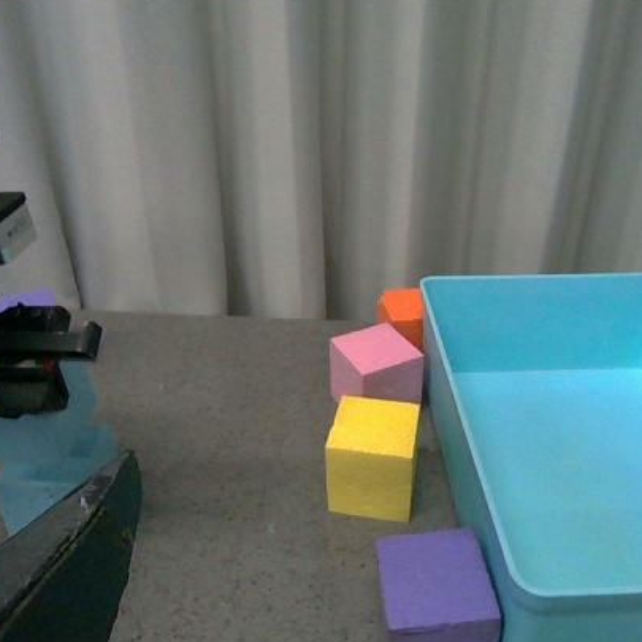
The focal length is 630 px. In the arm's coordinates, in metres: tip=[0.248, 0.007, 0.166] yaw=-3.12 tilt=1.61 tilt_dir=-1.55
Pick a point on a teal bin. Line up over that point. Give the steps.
Teal bin: at (588, 463)
Where the gripper would land: below the image
Gap right in the image ≈ 0.182 m
Gap up in the image ≈ 0.307 m
Image right, in the arm's axes = (cos(yaw), sin(yaw)) = (cos(-3.12), sin(-3.12)) = (-1.000, -0.022)
Image up, in the arm's axes = (-sin(yaw), cos(yaw)) = (0.022, -1.000)
Move = gap right · image right + gap up · image up = 0.182 · (-1.000, -0.022) + 0.307 · (0.022, -1.000) = (-0.175, -0.311) m
New position = tip + move = (0.248, 0.007) + (-0.175, -0.311) = (0.073, -0.304) m
Distance to move = √((-0.175)² + (-0.311)²) = 0.357 m
Lined up before the move (within 0.02 m)? 0.357 ≥ 0.02, so no
